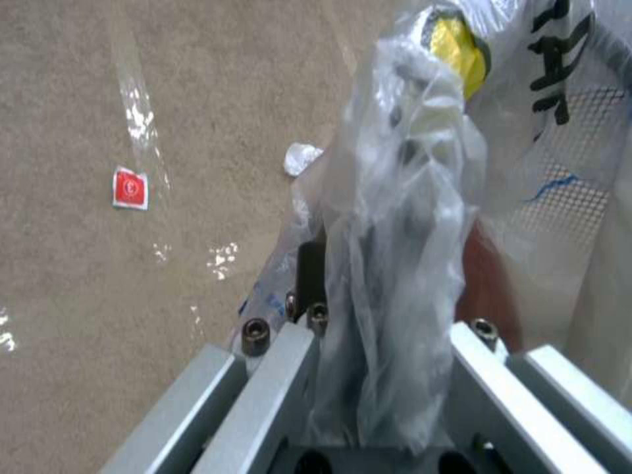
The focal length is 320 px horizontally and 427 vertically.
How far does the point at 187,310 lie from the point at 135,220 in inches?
5.12

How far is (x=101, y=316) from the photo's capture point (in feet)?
1.394

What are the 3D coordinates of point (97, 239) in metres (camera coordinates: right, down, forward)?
(-0.312, 0.003, 0.453)

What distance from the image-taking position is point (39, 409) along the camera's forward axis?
0.369 m

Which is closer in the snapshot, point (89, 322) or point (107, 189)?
point (89, 322)

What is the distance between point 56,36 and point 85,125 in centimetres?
13.6

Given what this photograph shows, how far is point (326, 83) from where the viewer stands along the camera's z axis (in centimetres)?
79.0

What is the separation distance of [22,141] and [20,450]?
0.307 meters

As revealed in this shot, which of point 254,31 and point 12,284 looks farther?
point 254,31

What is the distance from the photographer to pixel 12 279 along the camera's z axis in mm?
396

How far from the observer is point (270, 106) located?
26.89 inches

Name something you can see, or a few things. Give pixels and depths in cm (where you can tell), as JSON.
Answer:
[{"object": "red packet", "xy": [129, 189], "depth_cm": 49.1}, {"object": "white scrap", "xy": [301, 157]}]

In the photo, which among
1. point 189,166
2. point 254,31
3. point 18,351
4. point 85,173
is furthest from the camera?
point 254,31

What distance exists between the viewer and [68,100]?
1.632 feet

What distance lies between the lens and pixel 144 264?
0.470 meters

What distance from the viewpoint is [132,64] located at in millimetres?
568

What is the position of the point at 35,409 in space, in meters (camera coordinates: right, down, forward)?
(-0.325, 0.150, 0.367)

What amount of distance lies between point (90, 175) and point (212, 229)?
18.4 centimetres
